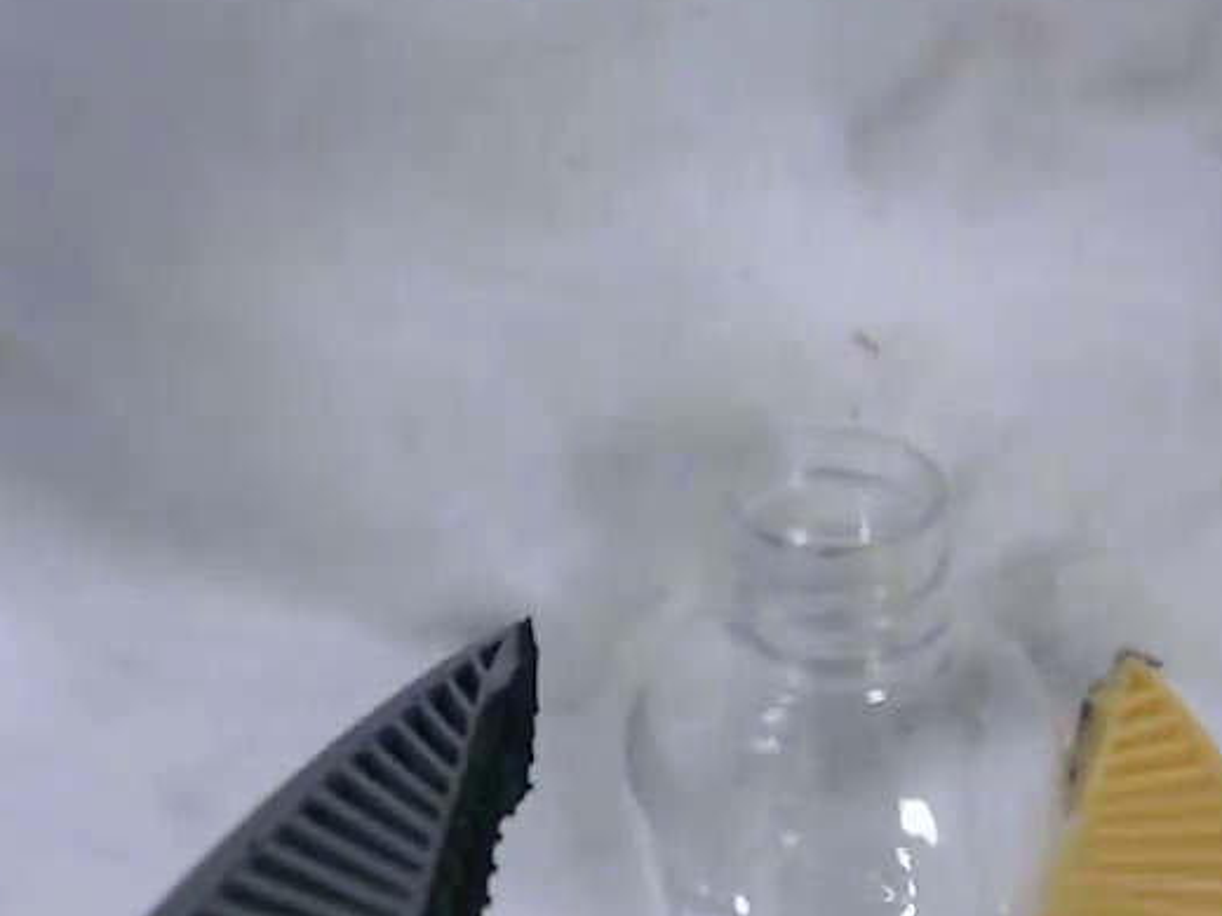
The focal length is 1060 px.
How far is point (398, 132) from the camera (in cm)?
10.0
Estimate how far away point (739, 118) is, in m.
0.098
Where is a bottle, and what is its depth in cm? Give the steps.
Position in the image: (844, 750)
Opposite edges: (626, 741), (1058, 741)
Apparent size = 1058 - 626 = 432 px
Actual size ≈ 5.1 cm
Depth = focal length * actual size / apparent size = 1060 * 5.1 / 432 = 12.5 cm
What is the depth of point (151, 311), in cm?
11.0
